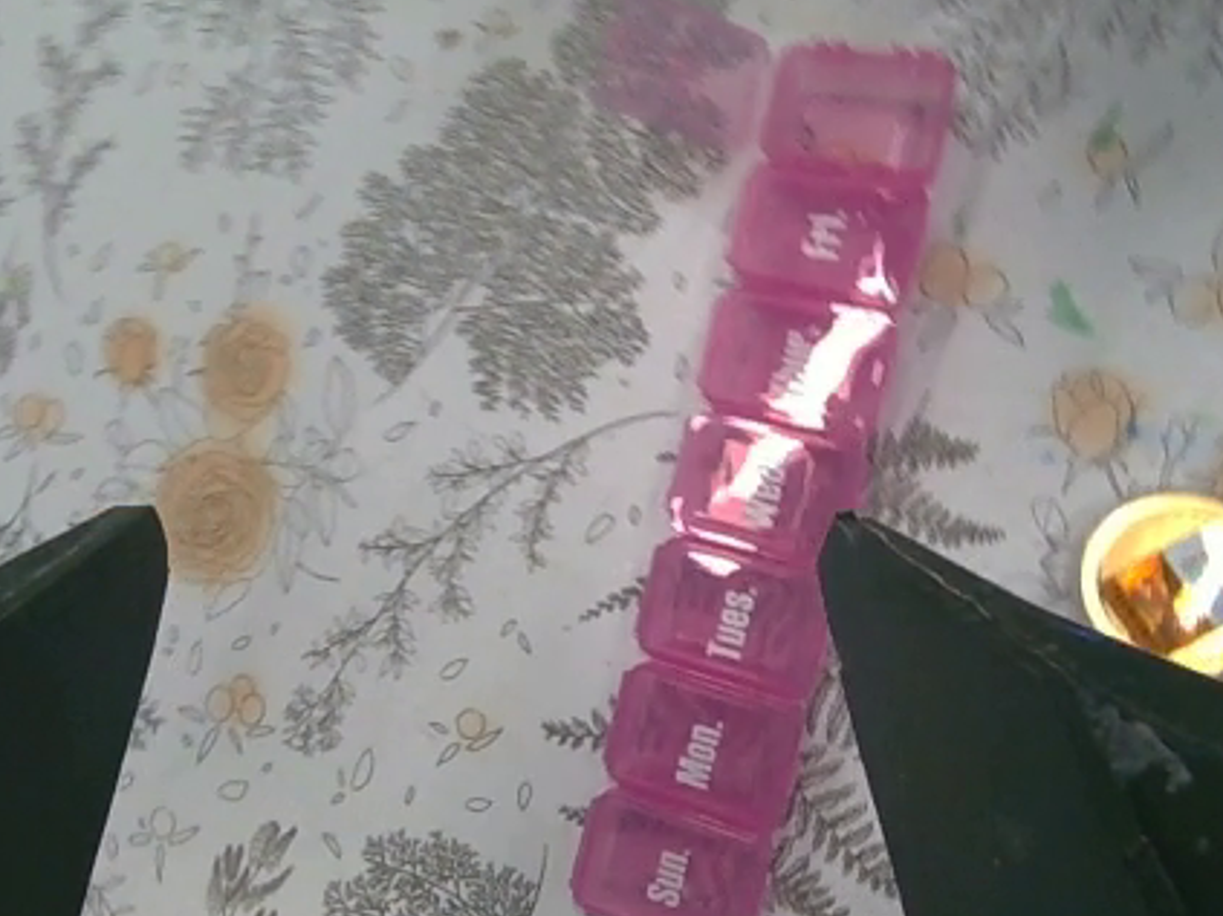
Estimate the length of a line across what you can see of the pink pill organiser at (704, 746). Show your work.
Physical size ≈ 19.6 cm
Opposite edges: (586, 909), (784, 53)
Apparent size = √((784 − 586)² + (909 − 53)²) = 879 px
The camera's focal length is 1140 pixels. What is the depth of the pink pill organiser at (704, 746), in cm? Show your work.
Depth = focal length × physical size / apparent size = 1140 × 19.6 / 879 = 25.4 cm
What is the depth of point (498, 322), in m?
0.29
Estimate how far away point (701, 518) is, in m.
0.25
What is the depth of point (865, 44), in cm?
27.1
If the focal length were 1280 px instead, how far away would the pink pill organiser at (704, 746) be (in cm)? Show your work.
Depth = focal length × physical size / apparent size = 1280 × 19.6 / 879 = 28.5 cm
